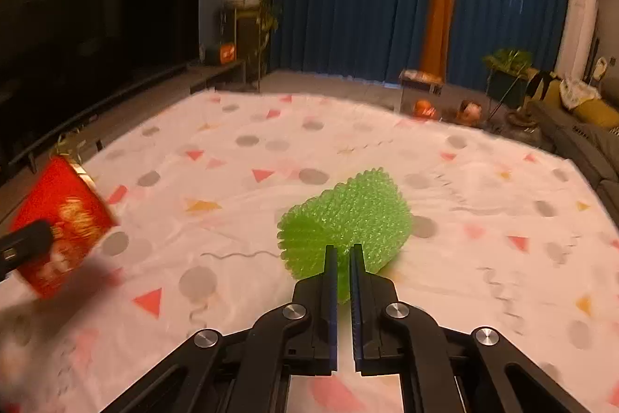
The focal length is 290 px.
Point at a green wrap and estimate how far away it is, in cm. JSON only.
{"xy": [345, 223], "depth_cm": 15.5}
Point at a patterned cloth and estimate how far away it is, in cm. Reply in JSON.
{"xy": [484, 206], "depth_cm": 29.7}
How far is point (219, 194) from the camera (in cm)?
27.6
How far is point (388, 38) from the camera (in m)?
2.732
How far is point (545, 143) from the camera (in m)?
1.703
